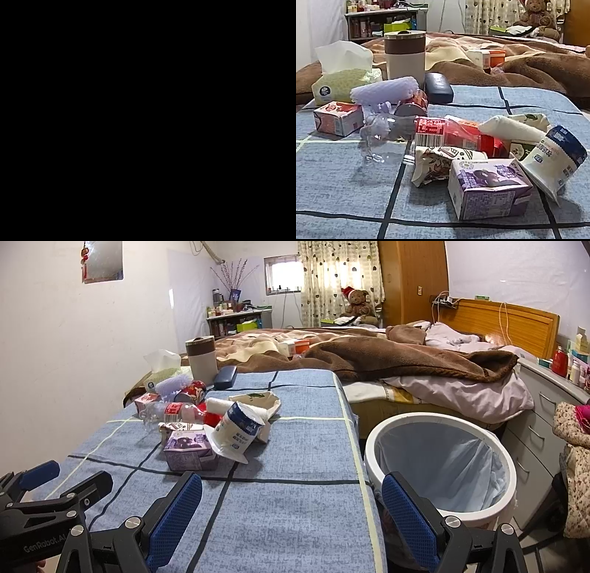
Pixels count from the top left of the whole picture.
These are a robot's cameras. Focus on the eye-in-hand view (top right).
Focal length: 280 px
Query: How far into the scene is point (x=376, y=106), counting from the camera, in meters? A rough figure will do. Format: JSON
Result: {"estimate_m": 0.42}
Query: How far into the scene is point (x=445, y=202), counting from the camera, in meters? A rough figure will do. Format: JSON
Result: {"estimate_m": 0.27}
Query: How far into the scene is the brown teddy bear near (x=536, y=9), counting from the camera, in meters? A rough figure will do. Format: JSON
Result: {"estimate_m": 2.49}
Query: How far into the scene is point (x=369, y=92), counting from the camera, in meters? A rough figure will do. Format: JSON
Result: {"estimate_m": 0.42}
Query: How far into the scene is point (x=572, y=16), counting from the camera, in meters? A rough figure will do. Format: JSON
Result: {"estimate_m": 2.33}
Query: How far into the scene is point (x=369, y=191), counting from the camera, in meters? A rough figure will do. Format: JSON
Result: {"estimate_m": 0.28}
